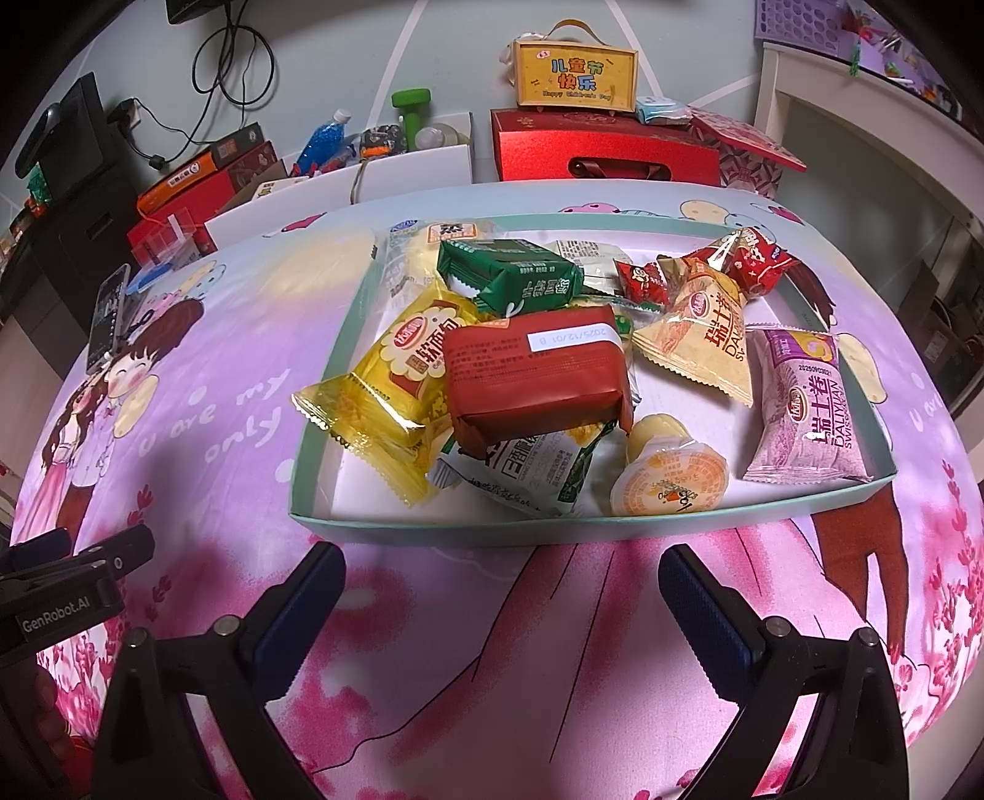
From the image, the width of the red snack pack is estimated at 0.045 metres.
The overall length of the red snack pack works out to 0.065 metres.
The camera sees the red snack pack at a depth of 0.128 metres.
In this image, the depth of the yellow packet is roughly 0.147 metres.
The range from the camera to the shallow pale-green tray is 0.136 metres.
